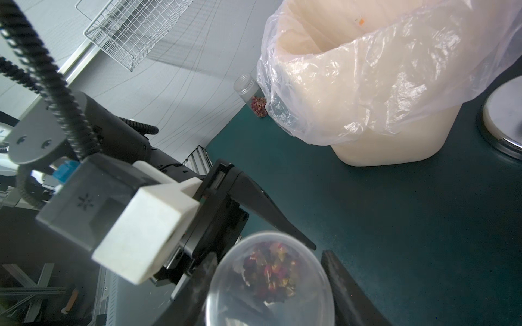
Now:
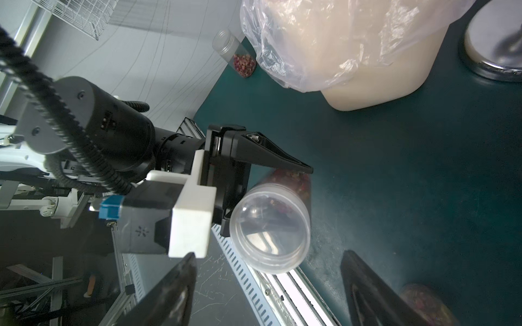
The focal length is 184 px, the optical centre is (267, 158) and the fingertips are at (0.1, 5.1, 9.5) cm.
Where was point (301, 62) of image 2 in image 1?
[306, 117]
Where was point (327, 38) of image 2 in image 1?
[332, 100]
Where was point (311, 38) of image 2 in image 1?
[316, 98]
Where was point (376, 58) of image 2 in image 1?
[382, 125]
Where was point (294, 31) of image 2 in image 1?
[299, 89]
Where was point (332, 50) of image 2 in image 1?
[337, 112]
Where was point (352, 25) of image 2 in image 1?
[357, 91]
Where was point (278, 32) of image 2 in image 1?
[285, 87]
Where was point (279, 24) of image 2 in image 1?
[286, 81]
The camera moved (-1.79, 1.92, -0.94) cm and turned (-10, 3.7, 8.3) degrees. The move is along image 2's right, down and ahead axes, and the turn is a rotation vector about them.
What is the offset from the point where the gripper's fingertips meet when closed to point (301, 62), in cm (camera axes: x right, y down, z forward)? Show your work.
Match in image 1: (306, 117)
Lens distortion: small, but non-square pixels can throw off triangulation
Estimated depth ≈ 22.0 cm
Right of the camera ≈ 4.1 cm
Down from the camera ≈ -10.8 cm
Offset = (right, down, depth) - fingertips = (4.1, -10.8, 22.0) - (0.1, 5.1, 9.5) = (4.0, -15.9, 12.5) cm
Would closing now pinch that exact spot? no
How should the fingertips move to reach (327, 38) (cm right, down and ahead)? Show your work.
Match in image 1: (332, 100)
Lens distortion: small, but non-square pixels can throw off triangulation
Estimated depth ≈ 18.8 cm
Right of the camera ≈ 6.1 cm
Down from the camera ≈ -11.5 cm
Offset = (right, down, depth) - fingertips = (6.1, -11.5, 18.8) - (0.1, 5.1, 9.5) = (6.0, -16.6, 9.3) cm
Would closing now pinch that exact spot? no
